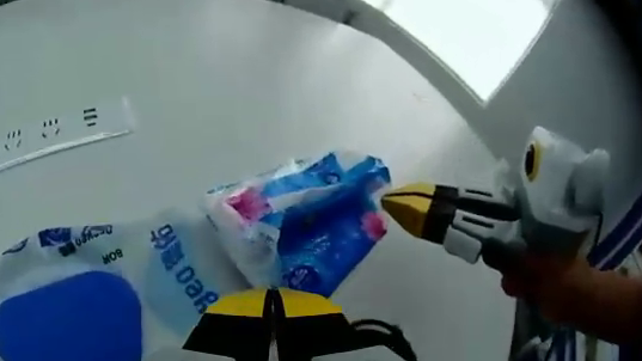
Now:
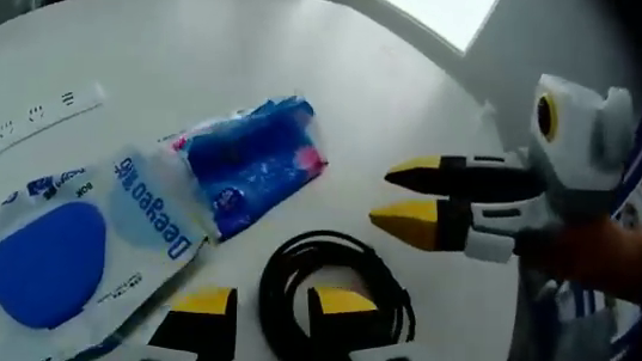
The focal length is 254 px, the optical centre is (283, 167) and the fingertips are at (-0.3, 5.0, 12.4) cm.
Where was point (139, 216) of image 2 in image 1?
[184, 303]
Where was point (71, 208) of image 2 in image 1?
[96, 277]
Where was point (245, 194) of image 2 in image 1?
[320, 272]
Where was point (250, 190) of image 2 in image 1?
[324, 267]
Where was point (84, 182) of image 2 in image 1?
[112, 247]
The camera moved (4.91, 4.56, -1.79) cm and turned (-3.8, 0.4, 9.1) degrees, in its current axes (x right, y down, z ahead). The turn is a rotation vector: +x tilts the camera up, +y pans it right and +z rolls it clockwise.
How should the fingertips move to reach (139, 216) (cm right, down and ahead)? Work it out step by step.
Match in image 1: (184, 303)
Lens distortion: too large to triangulate
Depth ~ 14.5 cm
Right of the camera ~ -9.4 cm
Down from the camera ~ 3.2 cm
Offset = (right, down, depth) - fingertips = (-9.4, 3.2, 14.5) - (-0.3, 5.0, 12.4) = (-9.1, -1.8, 2.1) cm
Is that point where the fingertips would close? no
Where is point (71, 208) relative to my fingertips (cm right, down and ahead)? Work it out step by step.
Match in image 1: (96, 277)
Lens distortion: too large to triangulate
Depth ~ 13.0 cm
Right of the camera ~ -14.9 cm
Down from the camera ~ 2.8 cm
Offset = (right, down, depth) - fingertips = (-14.9, 2.8, 13.0) - (-0.3, 5.0, 12.4) = (-14.6, -2.2, 0.6) cm
Is that point where the fingertips would close? no
